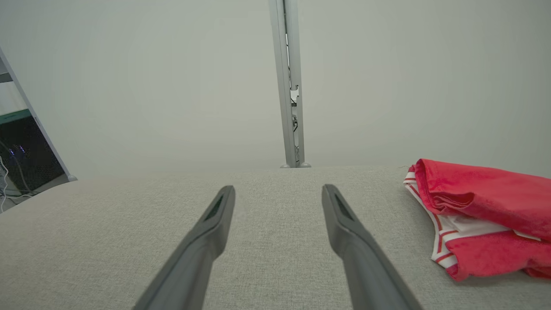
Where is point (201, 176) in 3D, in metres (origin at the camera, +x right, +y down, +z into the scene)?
(-0.165, 0.047, 0.476)

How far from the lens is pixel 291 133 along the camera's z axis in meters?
0.710

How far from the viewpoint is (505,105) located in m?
0.567

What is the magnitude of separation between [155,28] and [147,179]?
17.99 inches

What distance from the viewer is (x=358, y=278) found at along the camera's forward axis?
0.066 m

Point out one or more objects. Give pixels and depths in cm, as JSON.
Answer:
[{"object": "garment", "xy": [485, 216], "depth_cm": 19.2}]

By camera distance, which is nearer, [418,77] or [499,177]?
[499,177]

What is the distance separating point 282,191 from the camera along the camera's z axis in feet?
1.216

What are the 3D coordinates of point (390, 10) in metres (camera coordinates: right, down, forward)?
(0.292, -0.368, 0.537)

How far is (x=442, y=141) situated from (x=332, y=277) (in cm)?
64.1

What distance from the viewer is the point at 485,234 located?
0.204 meters

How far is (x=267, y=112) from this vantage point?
69.6 cm

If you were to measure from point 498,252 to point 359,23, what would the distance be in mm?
575

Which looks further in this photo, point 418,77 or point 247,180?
point 418,77

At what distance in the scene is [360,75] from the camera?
2.016 ft

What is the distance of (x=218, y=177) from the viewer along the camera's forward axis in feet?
1.488

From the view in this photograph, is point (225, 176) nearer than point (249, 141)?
Yes

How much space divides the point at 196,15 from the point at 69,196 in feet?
1.851
